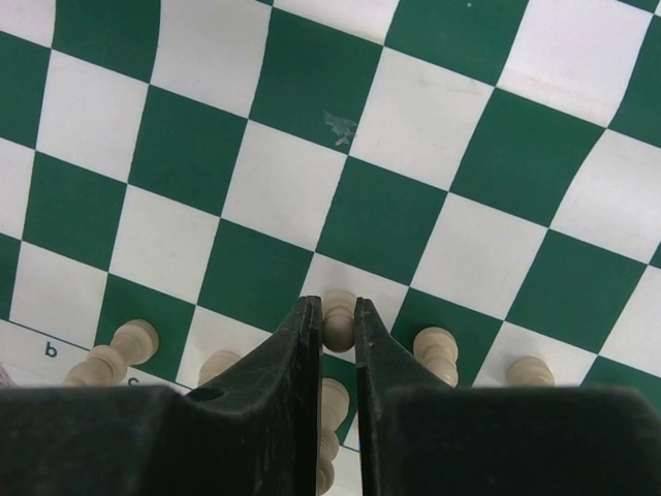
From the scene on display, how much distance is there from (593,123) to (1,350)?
247mm

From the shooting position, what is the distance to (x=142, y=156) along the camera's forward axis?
16.6 cm

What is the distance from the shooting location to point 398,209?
0.16 metres

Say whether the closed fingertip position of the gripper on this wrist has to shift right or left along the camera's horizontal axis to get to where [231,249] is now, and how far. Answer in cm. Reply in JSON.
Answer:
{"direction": "left", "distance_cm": 4.0}

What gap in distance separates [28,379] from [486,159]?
0.21 metres

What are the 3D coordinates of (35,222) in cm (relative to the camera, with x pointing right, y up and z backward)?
(-11.4, 1.0, -17.9)

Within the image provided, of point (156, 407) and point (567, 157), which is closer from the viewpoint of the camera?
point (156, 407)

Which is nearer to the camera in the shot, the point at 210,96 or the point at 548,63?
the point at 548,63

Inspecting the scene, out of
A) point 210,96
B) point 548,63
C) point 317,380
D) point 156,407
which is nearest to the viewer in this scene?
point 156,407

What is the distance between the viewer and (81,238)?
7.01 inches

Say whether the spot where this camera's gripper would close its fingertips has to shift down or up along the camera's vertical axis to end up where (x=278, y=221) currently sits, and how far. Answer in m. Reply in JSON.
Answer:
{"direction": "up", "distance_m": 0.029}

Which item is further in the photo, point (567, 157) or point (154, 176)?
point (154, 176)

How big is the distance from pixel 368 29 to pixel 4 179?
5.80 inches

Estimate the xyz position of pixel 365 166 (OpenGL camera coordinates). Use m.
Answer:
(0.012, 0.028, -0.155)

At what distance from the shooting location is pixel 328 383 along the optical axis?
17.4 cm

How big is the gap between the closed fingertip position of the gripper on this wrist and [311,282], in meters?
0.02

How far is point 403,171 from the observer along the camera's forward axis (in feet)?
0.50

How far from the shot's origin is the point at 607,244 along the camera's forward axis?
0.15 m

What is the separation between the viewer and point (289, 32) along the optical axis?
0.15 metres

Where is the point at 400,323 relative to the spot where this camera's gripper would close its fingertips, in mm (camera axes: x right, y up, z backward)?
(23, -9, -18)

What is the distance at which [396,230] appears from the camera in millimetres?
159

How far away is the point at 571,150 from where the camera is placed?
0.14 meters

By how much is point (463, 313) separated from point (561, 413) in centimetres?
13.5

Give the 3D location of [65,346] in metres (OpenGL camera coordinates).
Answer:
(-0.110, -0.041, -0.192)

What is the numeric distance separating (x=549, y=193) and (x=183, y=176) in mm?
129

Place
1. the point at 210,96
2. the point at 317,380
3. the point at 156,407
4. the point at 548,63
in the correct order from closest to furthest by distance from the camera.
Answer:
the point at 156,407, the point at 317,380, the point at 548,63, the point at 210,96

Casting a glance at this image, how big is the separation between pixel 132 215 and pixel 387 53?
109 mm
